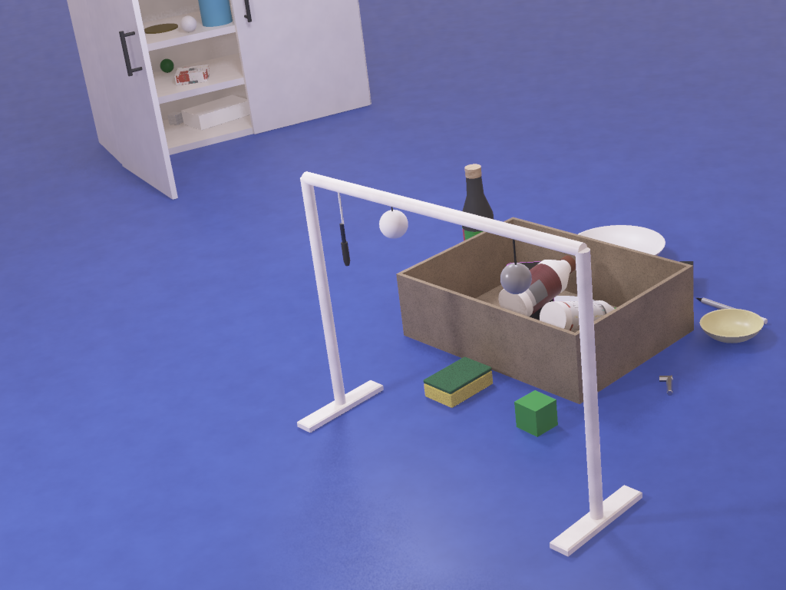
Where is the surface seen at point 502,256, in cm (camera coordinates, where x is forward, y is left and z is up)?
(229.9, -20.5, 7.1)

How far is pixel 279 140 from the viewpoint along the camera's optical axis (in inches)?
129.61

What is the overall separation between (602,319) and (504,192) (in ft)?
3.00

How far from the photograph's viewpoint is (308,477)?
71.00 inches

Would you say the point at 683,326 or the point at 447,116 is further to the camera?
the point at 447,116

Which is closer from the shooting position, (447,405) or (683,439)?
(683,439)

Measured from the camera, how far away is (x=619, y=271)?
214.2 cm

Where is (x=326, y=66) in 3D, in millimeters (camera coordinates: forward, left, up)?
(3391, 183, 630)

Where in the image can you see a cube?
(536,413)

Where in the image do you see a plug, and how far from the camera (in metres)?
[345, 246], 1.791 metres

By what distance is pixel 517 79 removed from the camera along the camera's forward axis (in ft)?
11.69

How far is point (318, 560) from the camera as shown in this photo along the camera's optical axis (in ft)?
5.32

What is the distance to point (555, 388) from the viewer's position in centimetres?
192.9

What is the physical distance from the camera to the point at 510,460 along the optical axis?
178.2cm

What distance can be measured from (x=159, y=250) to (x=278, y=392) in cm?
75.7

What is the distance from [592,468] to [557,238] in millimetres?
313

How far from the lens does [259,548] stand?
165.9 cm

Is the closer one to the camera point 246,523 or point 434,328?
point 246,523

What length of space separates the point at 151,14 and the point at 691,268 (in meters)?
1.96
